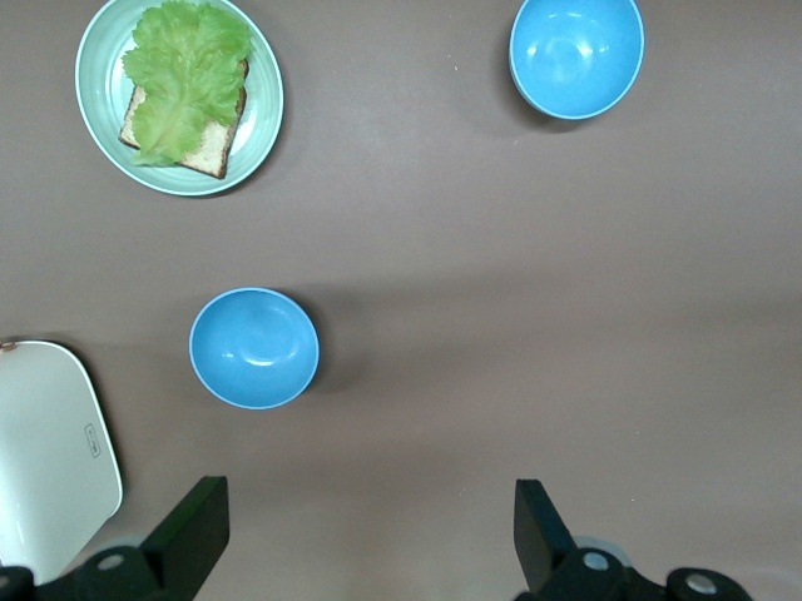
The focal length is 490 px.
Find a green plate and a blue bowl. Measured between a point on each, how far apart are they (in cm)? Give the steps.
Green plate: pixel (104, 88), depth ~ 48.1 cm
Blue bowl: pixel (574, 49), depth ~ 50.5 cm
Offset across the image ~ 48.1 cm
Depth offset = 50.5 - 48.1 = 2.4 cm
Straight-line distance = sqrt(offset across the image**2 + depth offset**2) = sqrt(48.1**2 + 2.4**2) = 48.2 cm
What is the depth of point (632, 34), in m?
0.482
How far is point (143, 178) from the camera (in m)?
0.490
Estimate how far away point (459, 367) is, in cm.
58.3
